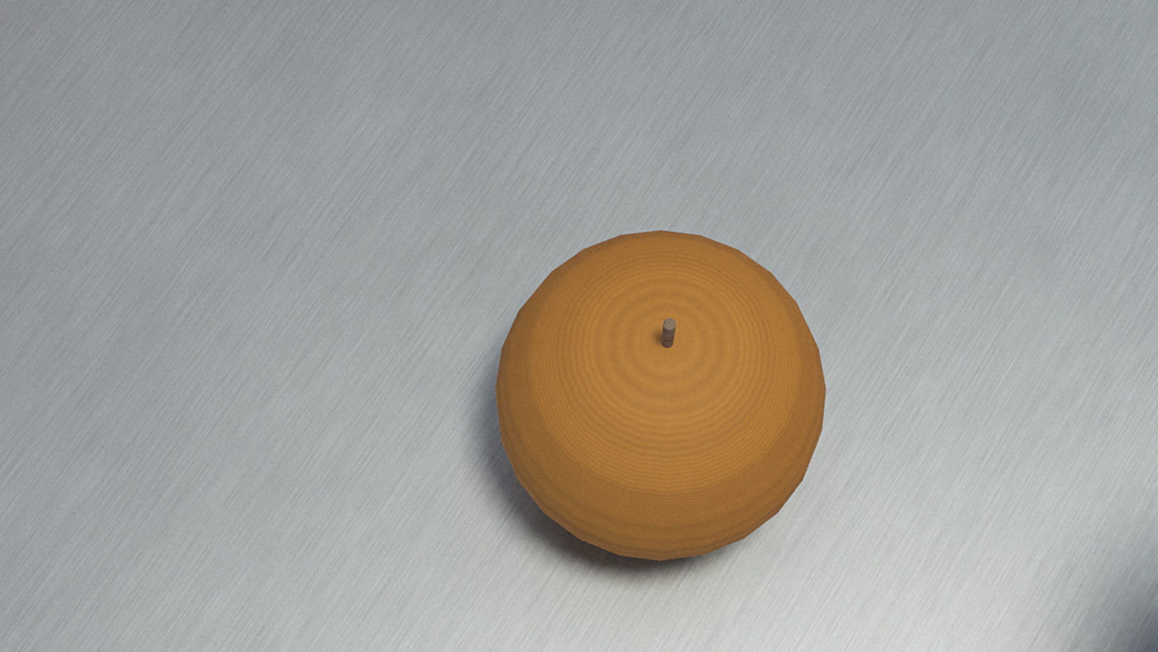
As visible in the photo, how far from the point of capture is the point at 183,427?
52.2 cm

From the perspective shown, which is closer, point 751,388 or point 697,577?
point 751,388

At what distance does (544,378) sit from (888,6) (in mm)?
153

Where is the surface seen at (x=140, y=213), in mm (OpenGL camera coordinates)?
(-102, 26, -541)

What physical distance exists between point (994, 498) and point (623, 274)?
0.11 metres

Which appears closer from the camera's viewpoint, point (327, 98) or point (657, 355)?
point (657, 355)

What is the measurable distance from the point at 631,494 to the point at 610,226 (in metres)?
0.10

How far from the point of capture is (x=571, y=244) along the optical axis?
53.9 cm

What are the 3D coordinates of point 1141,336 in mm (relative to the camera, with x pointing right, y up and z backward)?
(129, -2, -533)

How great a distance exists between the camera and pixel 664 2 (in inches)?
22.13

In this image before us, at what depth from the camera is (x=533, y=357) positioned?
0.47 m

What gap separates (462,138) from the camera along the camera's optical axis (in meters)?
0.55

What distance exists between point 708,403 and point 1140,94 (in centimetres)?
16.0

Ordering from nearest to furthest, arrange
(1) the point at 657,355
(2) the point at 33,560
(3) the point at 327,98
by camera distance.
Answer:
1. (1) the point at 657,355
2. (2) the point at 33,560
3. (3) the point at 327,98

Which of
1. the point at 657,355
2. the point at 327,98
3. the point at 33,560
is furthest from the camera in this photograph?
the point at 327,98

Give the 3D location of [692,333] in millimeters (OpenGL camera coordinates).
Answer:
(23, -1, -463)

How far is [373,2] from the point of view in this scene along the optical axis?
561 mm

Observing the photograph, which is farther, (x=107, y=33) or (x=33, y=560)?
(x=107, y=33)

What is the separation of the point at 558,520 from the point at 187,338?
10.3 centimetres

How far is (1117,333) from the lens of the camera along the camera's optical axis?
20.98 inches

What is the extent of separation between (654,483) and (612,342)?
0.03 metres

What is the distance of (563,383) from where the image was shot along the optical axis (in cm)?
46.5

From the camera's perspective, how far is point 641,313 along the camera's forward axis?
1.526 feet
